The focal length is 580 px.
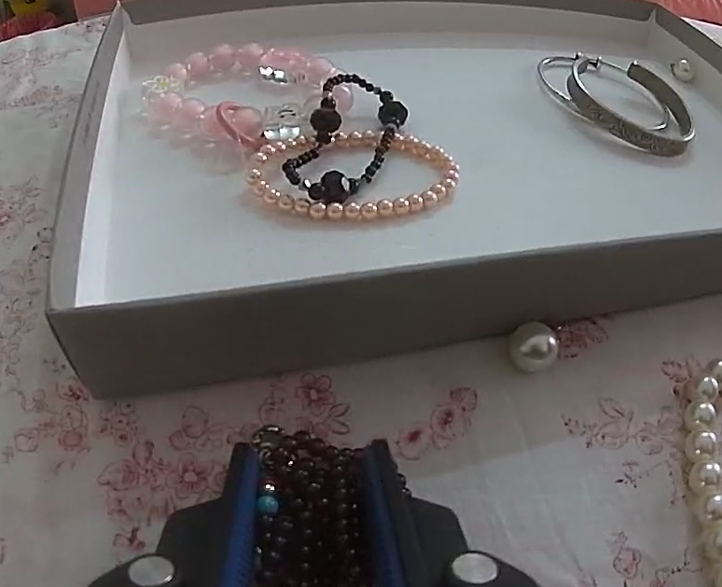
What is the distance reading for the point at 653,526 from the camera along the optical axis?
120 mm

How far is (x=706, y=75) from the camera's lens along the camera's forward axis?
0.28 meters

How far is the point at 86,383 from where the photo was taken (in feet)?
0.42

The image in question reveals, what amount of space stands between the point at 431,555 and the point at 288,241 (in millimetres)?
116

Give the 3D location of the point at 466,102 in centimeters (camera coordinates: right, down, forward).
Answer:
(4.8, -8.4, 24.1)

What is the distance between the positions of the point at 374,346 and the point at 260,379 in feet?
0.10

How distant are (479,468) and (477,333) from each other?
0.04 m

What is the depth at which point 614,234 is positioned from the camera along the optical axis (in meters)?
0.19

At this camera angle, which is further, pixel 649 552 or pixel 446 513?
pixel 649 552

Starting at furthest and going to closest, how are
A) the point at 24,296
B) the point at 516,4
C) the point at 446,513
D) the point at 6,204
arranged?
the point at 516,4 → the point at 6,204 → the point at 24,296 → the point at 446,513

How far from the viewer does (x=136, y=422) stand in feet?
0.43

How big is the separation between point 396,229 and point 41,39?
0.28 m

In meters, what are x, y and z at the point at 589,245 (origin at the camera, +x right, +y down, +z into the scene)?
(0.056, -0.012, 0.132)

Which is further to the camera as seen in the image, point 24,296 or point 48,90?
point 48,90

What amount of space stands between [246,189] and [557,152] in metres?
0.12

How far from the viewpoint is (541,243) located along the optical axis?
0.18 m

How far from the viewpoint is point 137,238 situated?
0.17 meters

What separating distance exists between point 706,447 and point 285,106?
0.594ft

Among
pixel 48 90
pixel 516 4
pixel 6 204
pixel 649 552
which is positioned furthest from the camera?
pixel 516 4

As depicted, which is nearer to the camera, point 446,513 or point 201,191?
point 446,513

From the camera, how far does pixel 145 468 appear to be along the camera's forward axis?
12.4cm

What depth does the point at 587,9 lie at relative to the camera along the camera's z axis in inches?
11.90

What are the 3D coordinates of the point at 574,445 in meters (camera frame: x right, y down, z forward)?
(0.055, 0.038, 0.135)
